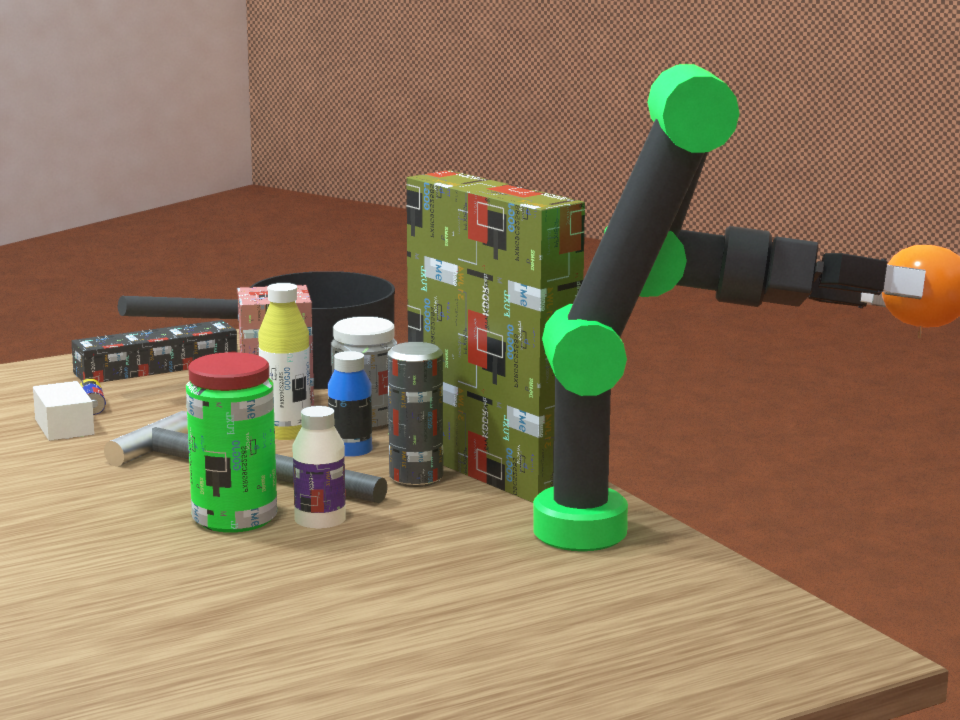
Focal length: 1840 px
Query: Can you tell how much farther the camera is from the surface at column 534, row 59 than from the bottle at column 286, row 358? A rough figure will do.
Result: 3.6 m
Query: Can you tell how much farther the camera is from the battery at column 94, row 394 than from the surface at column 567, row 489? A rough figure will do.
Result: 0.3 m
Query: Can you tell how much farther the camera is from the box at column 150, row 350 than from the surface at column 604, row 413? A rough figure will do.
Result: 0.5 m
